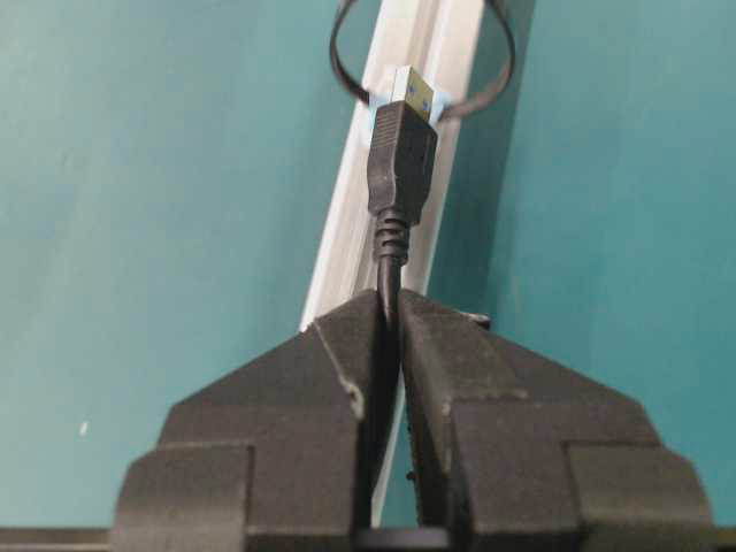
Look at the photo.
Quick one: depth of the spot at pixel <71, 215>?
217 millimetres

I'd like the distance from the camera to the spot at pixel <579, 352>.
222 millimetres

Estimate how far from the lens the spot at pixel <201, 275> is.
216 millimetres

depth check: the spot at pixel <675, 533> vs the spot at pixel <251, 174>, which is farther
the spot at pixel <251, 174>

What's the depth to the spot at pixel <86, 24>?
237 millimetres

